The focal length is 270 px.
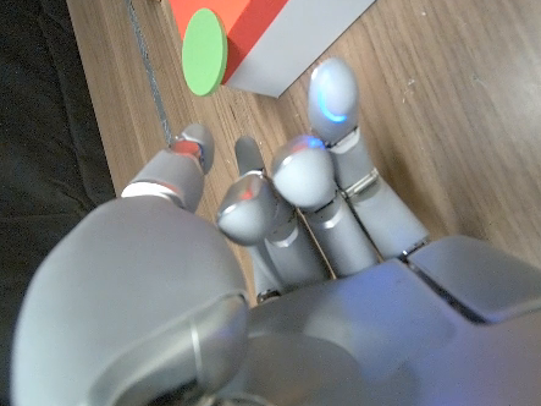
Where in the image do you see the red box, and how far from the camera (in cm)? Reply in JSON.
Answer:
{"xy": [283, 22], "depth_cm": 16.7}

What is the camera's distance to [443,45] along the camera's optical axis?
0.508ft

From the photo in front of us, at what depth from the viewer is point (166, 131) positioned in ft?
1.277

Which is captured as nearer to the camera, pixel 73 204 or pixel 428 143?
pixel 428 143

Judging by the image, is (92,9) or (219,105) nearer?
(219,105)

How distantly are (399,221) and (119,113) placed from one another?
0.536 meters

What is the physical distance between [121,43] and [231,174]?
32.8 cm

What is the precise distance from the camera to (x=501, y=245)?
0.478 feet

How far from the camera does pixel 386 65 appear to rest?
177 mm

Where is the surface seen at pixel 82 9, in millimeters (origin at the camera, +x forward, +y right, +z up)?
(566, -375, 354)

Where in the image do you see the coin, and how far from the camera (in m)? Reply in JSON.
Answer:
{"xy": [203, 51], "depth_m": 0.174}

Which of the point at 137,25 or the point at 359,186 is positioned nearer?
the point at 359,186

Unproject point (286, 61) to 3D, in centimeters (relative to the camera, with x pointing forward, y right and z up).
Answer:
(20.1, 1.2, 9.4)

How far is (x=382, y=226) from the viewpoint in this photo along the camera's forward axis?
0.093 meters

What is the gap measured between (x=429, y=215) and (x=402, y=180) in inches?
1.04

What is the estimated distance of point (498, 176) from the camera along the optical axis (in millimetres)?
144

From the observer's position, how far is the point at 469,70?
148mm

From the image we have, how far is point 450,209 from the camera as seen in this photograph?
6.33 inches

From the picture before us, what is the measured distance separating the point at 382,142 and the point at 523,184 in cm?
7.7
